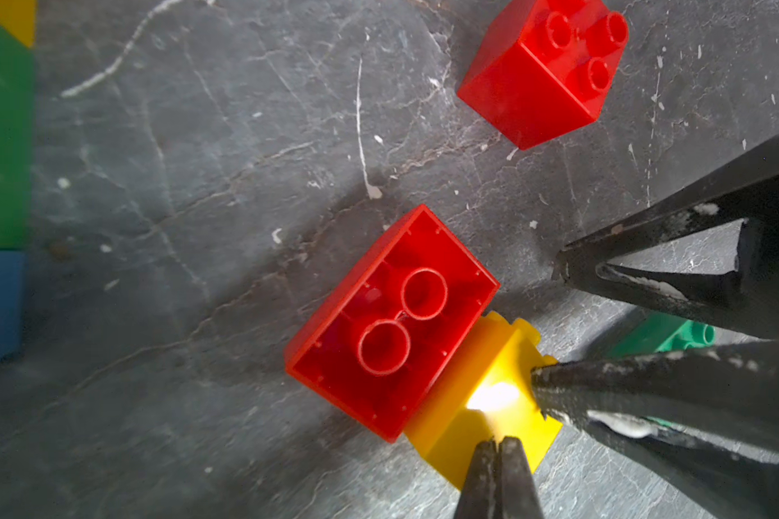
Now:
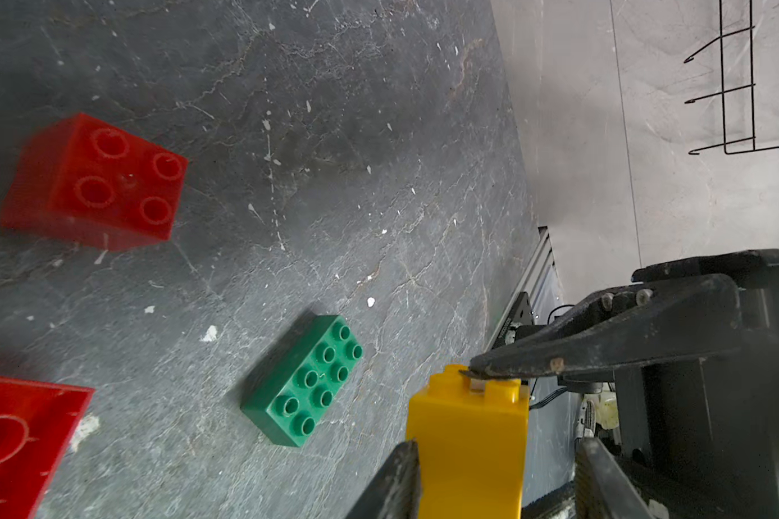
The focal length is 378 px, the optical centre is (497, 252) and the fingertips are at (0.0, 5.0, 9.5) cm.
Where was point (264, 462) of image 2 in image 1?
[586, 453]
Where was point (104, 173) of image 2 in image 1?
[570, 15]
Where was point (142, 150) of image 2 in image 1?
[601, 4]
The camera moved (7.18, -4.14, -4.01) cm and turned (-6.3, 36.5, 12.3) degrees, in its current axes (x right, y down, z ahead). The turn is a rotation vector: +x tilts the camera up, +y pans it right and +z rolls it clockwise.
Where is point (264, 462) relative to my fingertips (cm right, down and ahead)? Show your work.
In image 1: (586, 453)
Lens distortion: small
With the camera's turn undone = (586, 453) rotated by (6.3, -36.5, -12.3) degrees = (376, 409)
Shift in x = 376 - 264 = 112 px
Pixels from centre = 376 - 497 = -121 px
Depth = (focal length * move right - pixels from centre * move ahead) / shift = (378 * 7.18 - (-121) * (-4.01)) / 112 = (2714.04 - 485.21) / 112 = 2228.83 / 112 = 19.9 cm
Right of the camera ~ -12.4 cm
Down from the camera ~ 10.4 cm
Offset = (right, down, depth) - fingertips = (-12.4, 10.4, 19.9) - (0.0, 5.0, 9.5) = (-12.4, 5.4, 10.4) cm
Is that point where the fingertips would close? no
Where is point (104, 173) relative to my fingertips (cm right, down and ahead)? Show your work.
In image 1: (570, 15)
Lens distortion: small
With the camera's turn undone = (570, 15) rotated by (6.3, -36.5, -12.3) degrees = (238, -72)
Shift in y = -72 - 173 = -245 px
Pixels from centre = -72 - 252 = -324 px
Depth = (focal length * move down - pixels from centre * move ahead) / shift = (378 * (-4.14) - (-324) * (-4.01)) / (-245) = (-1564.92 - 1299.24) / (-245) = -2864.16 / (-245) = 11.7 cm
Right of the camera = (x - centre x) * depth / focal length = (104 - 497) * 11.7 / 378 = -12.2 cm
Down from the camera = (y - centre y) * depth / focal length = (173 - 252) * 11.7 / 378 = -2.4 cm
Offset = (right, down, depth) - fingertips = (-12.2, -2.4, 11.7) - (0.0, 5.0, 9.5) = (-12.2, -7.4, 2.2) cm
Is that point where the fingertips would close? no
